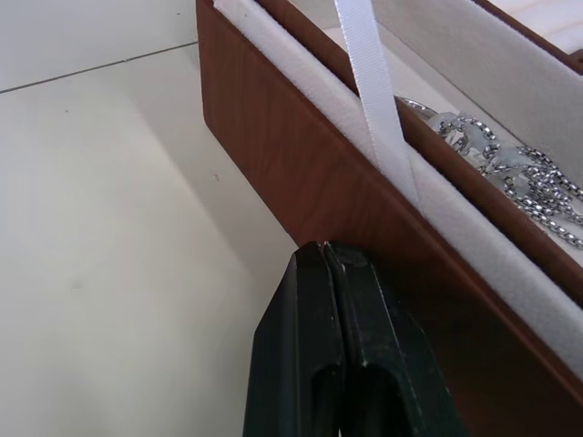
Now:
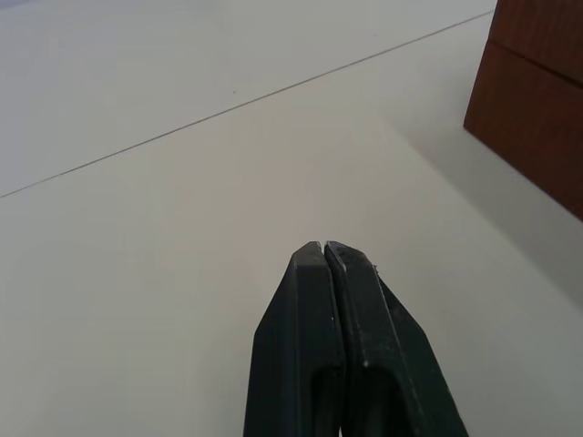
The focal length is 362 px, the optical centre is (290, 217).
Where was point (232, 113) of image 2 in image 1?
out of view
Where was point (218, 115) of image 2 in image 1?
out of view
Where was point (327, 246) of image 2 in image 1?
on the gripper
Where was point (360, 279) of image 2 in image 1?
on the gripper
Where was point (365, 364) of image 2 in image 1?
on the gripper
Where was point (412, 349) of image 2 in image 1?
on the gripper
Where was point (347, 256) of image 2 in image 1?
on the gripper
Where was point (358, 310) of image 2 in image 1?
on the gripper
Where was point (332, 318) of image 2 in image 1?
on the gripper
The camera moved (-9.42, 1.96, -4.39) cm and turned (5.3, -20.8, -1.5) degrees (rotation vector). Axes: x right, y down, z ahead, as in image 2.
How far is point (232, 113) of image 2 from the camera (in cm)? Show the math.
Match in image 1: out of view, so can't triangulate
Depth by eye ≈ 25.3 cm
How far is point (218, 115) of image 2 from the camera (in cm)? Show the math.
Match in image 1: out of view, so can't triangulate
Depth by eye ≈ 25.7 cm
